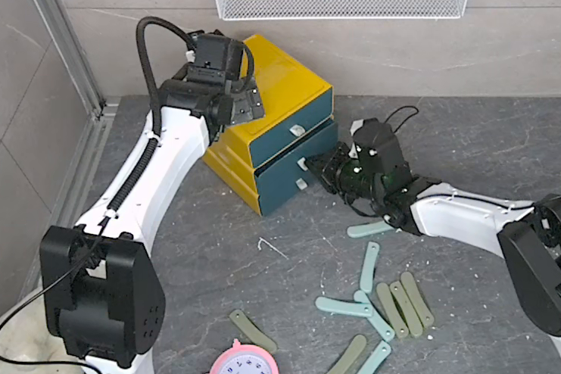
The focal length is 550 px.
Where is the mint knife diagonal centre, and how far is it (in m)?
(381, 328), 0.897 m
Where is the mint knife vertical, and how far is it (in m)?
(368, 271), 0.963 m
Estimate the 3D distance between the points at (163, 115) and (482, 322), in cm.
61.9
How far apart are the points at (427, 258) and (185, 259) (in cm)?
43.1
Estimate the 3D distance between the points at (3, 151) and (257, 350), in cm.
55.1
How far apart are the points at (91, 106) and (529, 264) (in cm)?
102.8
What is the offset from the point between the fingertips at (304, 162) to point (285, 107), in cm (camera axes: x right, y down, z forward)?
-2.8, -9.2, -7.2
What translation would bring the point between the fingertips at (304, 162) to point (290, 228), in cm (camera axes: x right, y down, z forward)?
-2.9, 12.3, 4.1
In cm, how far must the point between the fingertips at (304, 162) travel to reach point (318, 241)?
15.0
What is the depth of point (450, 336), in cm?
89.7
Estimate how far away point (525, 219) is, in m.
0.609
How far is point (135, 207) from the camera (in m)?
0.527
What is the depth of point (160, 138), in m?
0.585
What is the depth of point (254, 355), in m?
0.845
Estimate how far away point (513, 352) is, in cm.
87.9
